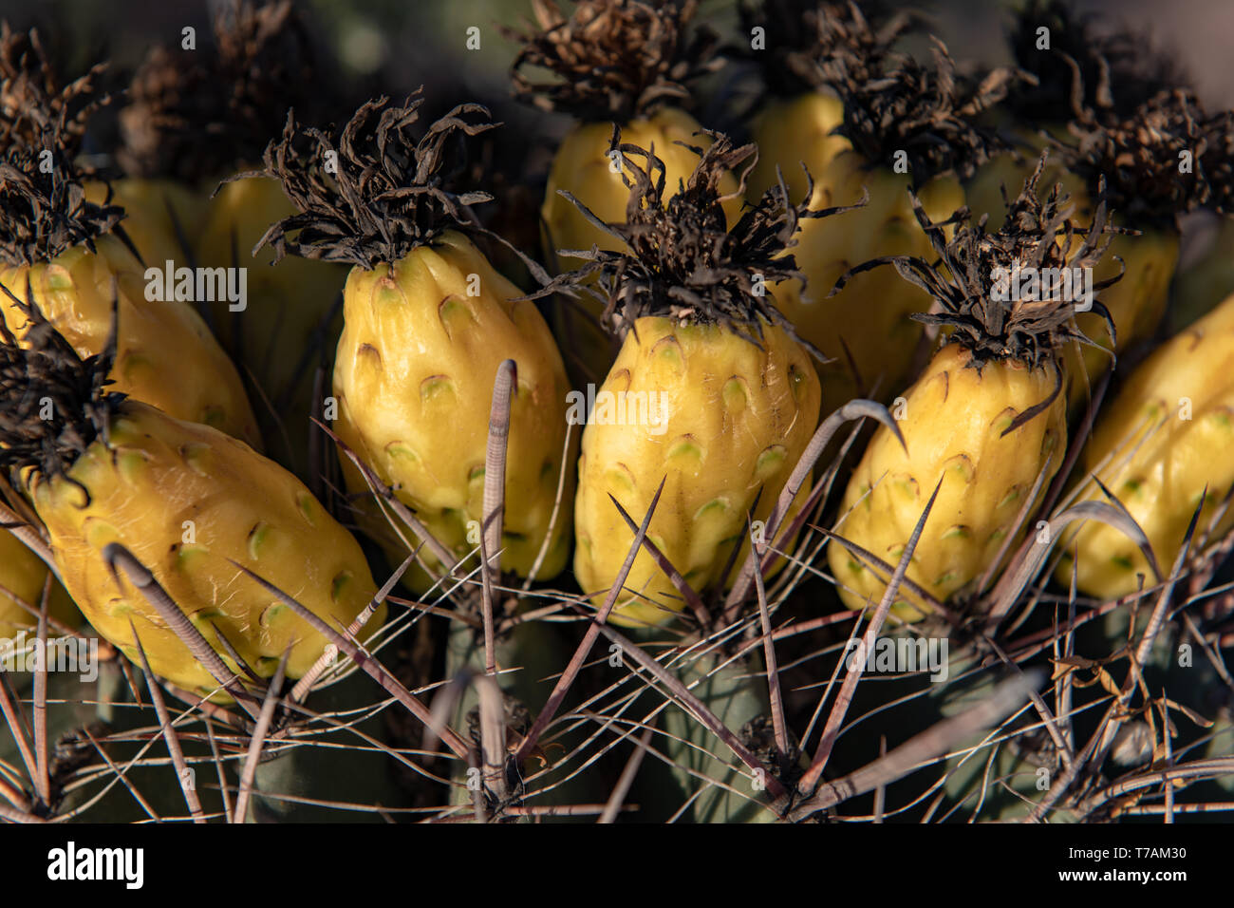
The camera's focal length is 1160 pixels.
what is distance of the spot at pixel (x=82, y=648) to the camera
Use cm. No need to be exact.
around 18 cm
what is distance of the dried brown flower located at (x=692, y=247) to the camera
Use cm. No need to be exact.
around 15 cm
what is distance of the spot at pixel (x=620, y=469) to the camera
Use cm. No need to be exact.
around 16 cm
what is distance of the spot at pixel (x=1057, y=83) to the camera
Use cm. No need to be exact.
around 22 cm
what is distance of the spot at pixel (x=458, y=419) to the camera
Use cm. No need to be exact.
around 16 cm
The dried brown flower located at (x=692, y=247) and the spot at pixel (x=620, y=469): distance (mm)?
around 32 mm
